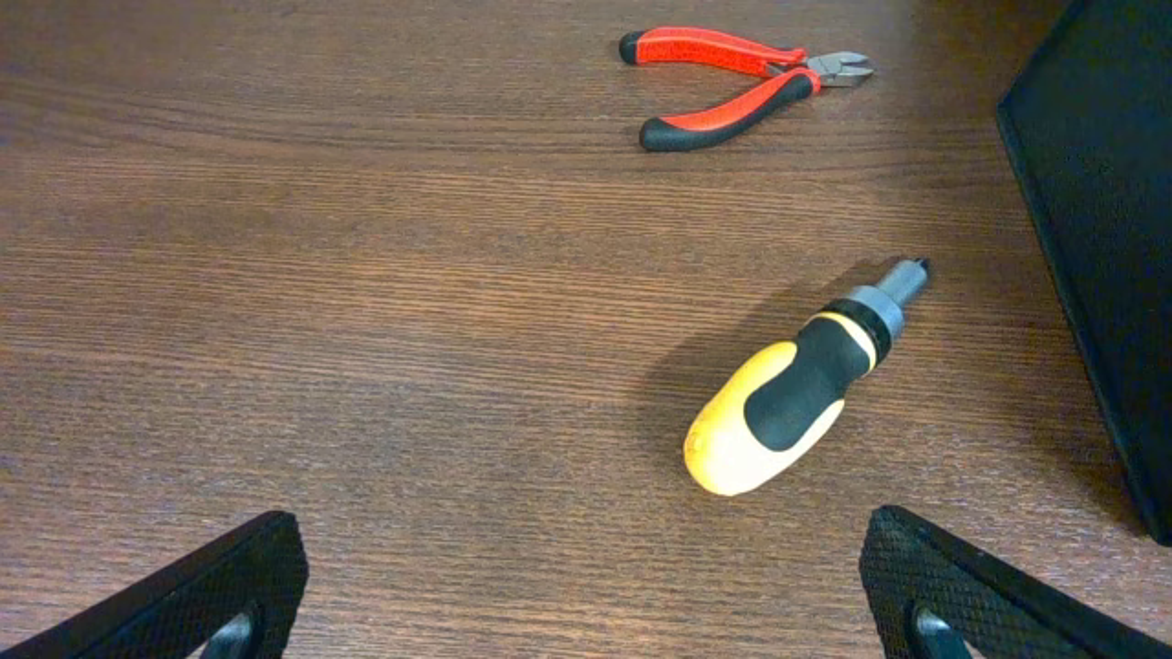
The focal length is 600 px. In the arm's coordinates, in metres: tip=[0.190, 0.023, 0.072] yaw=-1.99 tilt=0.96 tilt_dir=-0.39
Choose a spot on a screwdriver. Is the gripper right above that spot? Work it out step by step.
Screwdriver: pixel (771, 412)
Going straight down, the gripper lands at: (594, 593)
Offset right in the picture ≈ 0.049 m
Offset up in the picture ≈ 0.043 m
Picture right, in the arm's axes = (cos(yaw), sin(yaw)) = (cos(-1.99), sin(-1.99)) = (-0.407, -0.913)
Picture up, in the arm's axes = (-sin(yaw), cos(yaw)) = (0.913, -0.407)
Move = offset right × picture right + offset up × picture up = 0.049 × (-0.407, -0.913) + 0.043 × (0.913, -0.407) = (0.019, -0.062) m
Goal = tip + move = (0.190, 0.023) + (0.019, -0.062) = (0.209, -0.039) m
Length of the move = √(0.019² + (-0.062)²) = 0.065 m
Lined up (within 0.02 m)? 0.065 ≥ 0.02, so no
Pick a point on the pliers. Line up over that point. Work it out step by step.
Pliers: pixel (799, 74)
Going straight down, the gripper lands at: (594, 593)
Offset right in the picture ≈ 0.086 m
Offset up in the picture ≈ 0.203 m
Picture right, in the arm's axes = (cos(yaw), sin(yaw)) = (cos(-1.99), sin(-1.99)) = (-0.407, -0.913)
Picture up, in the arm's axes = (-sin(yaw), cos(yaw)) = (0.913, -0.407)
Move = offset right × picture right + offset up × picture up = 0.086 × (-0.407, -0.913) + 0.203 × (0.913, -0.407) = (0.150, -0.161) m
Goal = tip + move = (0.190, 0.023) + (0.150, -0.161) = (0.340, -0.138) m
Length of the move = √(0.150² + (-0.161)²) = 0.220 m
Lined up before the move (within 0.02 m)? 0.220 ≥ 0.02, so no
